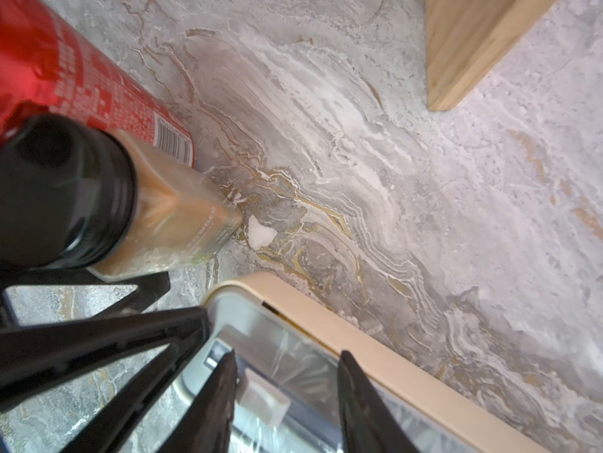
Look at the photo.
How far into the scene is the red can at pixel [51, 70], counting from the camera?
3.0 inches

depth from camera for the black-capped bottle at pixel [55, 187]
2.6 inches

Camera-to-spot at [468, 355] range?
6.0 inches

